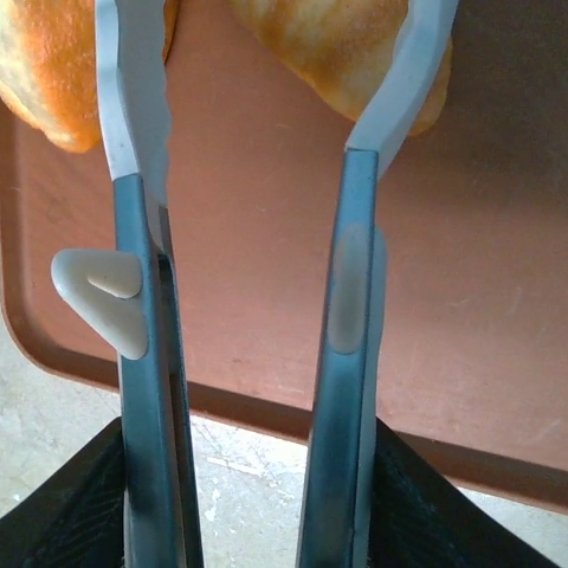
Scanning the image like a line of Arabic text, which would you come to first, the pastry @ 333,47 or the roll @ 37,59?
the pastry
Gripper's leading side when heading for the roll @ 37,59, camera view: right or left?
left
